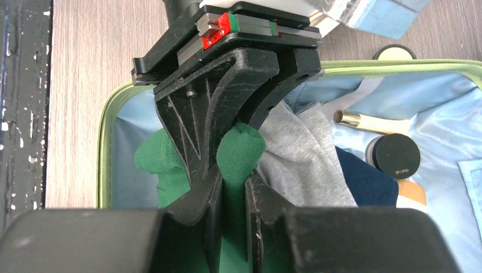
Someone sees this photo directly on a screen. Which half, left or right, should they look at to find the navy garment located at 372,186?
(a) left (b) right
b
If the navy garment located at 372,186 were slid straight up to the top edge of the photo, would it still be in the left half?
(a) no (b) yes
a
